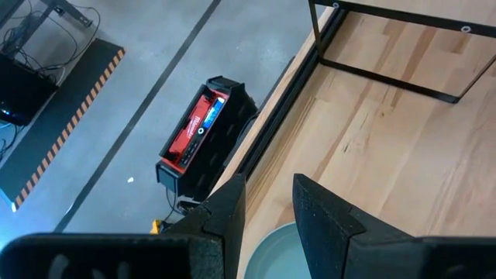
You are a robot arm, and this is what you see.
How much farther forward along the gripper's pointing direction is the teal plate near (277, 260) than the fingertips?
I'd say 18 cm.
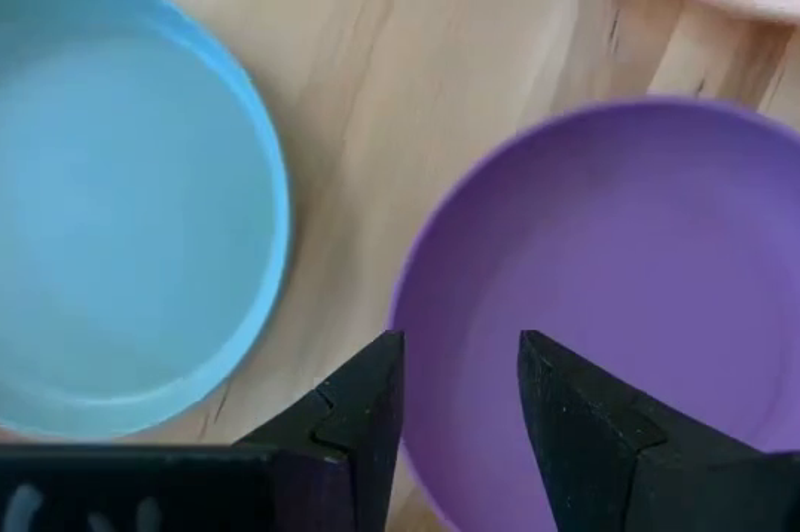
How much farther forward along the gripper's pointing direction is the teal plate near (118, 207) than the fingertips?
I'd say 10 cm.
